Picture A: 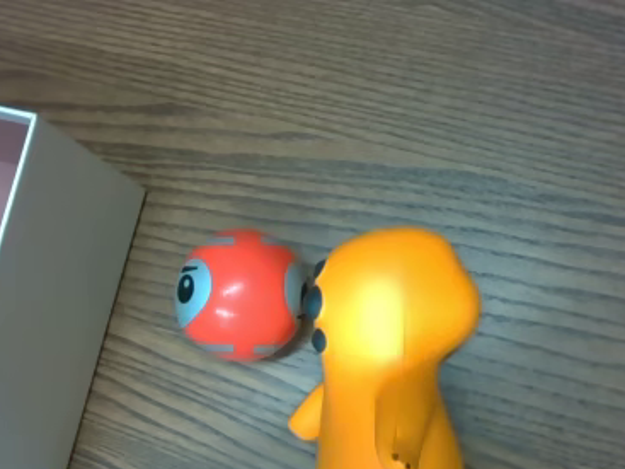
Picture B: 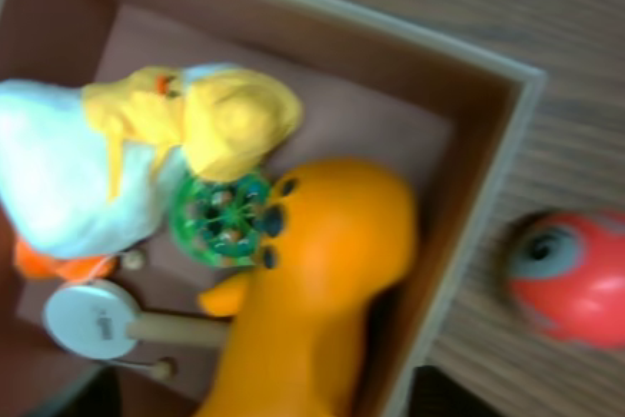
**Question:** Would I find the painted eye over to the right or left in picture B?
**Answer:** Right

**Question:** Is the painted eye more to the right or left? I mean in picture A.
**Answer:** Left

